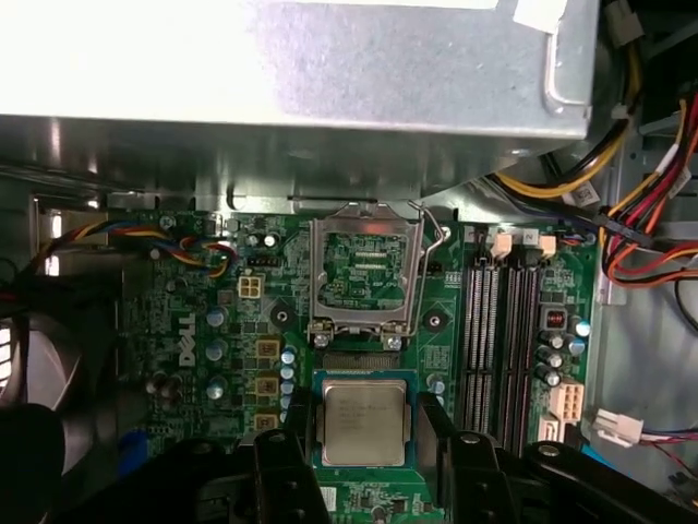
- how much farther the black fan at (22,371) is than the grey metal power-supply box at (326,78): 0.060 m
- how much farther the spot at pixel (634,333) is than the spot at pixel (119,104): 0.170 m
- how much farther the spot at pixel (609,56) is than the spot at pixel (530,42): 0.146 m
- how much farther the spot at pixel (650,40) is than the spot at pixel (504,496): 0.120 m
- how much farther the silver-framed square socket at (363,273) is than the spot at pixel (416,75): 0.145 m
